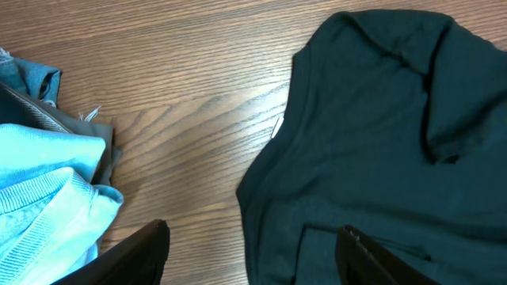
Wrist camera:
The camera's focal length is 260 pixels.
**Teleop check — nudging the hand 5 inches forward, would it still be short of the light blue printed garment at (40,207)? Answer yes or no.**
no

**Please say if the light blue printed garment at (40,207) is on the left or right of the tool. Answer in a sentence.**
The light blue printed garment at (40,207) is positioned to the gripper's left.

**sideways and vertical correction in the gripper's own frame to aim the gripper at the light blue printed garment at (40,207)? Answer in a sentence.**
To line the gripper up with the light blue printed garment at (40,207) in its own frame, it should move 5.5 inches left and 1.5 inches down.

